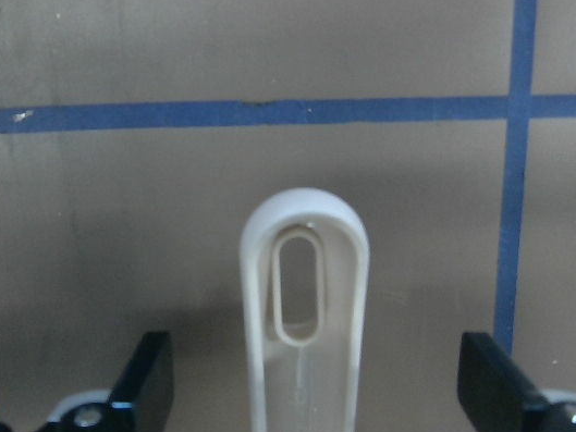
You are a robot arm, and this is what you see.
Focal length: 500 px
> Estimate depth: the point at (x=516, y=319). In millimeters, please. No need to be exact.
227 mm
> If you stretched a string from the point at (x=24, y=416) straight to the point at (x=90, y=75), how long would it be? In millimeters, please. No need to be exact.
147 mm
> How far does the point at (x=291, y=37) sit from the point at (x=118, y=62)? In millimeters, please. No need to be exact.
68 mm
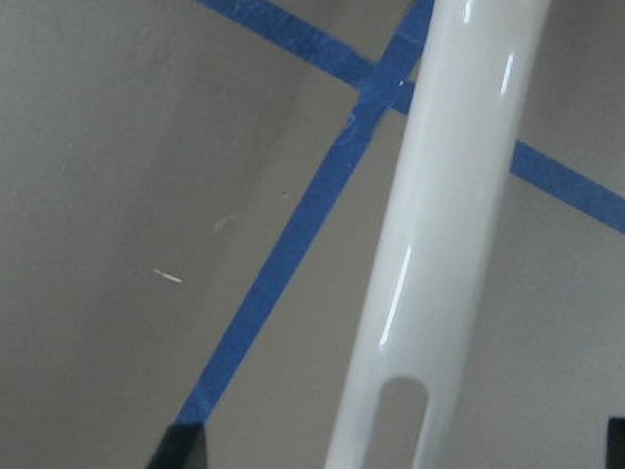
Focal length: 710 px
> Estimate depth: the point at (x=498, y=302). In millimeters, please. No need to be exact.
229 mm
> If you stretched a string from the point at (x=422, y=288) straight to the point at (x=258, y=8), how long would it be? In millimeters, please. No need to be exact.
100 mm
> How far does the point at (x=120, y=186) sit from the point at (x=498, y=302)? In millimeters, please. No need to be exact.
126 mm
